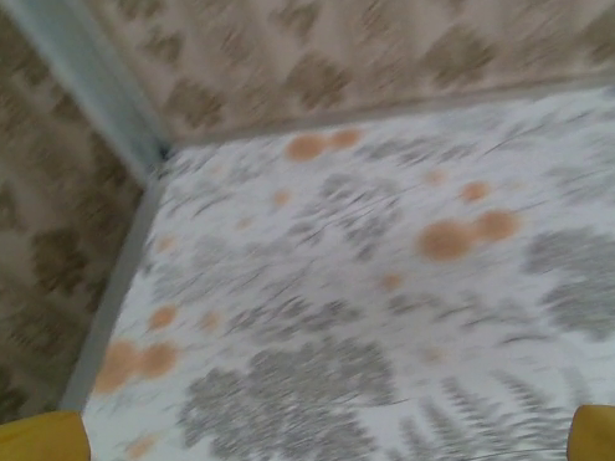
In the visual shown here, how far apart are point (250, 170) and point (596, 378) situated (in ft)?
1.127

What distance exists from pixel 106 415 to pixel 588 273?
36.1cm

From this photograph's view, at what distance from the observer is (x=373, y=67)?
1.601 feet

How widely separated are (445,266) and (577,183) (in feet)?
0.408

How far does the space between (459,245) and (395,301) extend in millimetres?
67

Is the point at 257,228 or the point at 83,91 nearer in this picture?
the point at 257,228

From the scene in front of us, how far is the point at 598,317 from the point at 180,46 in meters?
0.439

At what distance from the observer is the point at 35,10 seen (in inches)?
17.52

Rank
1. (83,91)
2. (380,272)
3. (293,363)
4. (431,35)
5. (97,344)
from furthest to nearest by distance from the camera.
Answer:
(83,91), (431,35), (97,344), (380,272), (293,363)

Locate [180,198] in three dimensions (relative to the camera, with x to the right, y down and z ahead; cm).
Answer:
(-12.7, -3.2, 49.1)

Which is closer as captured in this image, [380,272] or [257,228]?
[380,272]

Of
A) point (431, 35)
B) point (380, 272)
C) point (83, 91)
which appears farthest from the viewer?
point (83, 91)

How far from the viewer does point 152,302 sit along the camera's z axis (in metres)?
0.415

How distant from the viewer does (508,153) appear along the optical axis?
0.407 m

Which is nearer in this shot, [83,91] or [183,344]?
[183,344]

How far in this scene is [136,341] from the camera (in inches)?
15.50

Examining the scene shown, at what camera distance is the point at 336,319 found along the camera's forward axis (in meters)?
0.354

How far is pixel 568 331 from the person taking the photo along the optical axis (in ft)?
0.987

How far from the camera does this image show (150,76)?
0.526 m

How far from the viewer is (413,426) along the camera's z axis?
29.1cm

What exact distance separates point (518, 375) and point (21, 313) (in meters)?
0.395

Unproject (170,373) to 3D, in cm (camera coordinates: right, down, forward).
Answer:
(-10.4, 10.9, 36.5)

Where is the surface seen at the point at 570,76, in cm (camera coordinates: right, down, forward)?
(25.5, -14.9, 46.7)
